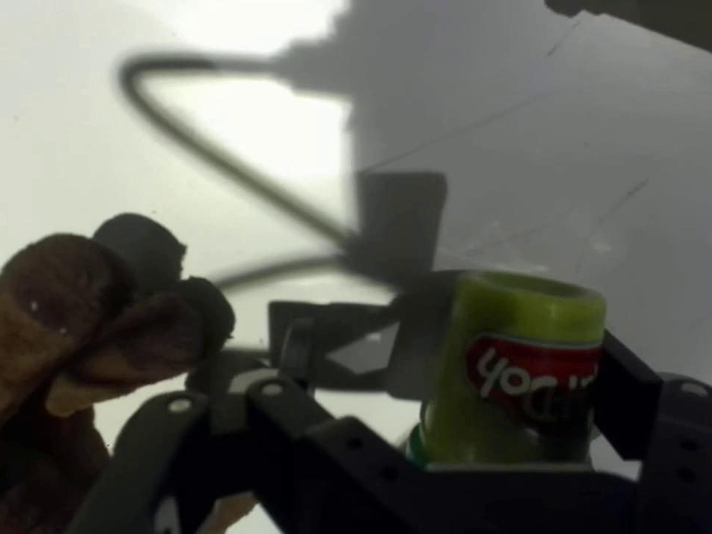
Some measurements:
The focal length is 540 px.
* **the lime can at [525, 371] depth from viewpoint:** 128mm
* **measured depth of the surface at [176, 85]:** 151mm
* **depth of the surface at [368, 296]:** 168mm
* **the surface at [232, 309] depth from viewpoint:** 171mm
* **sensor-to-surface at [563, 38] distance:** 142mm
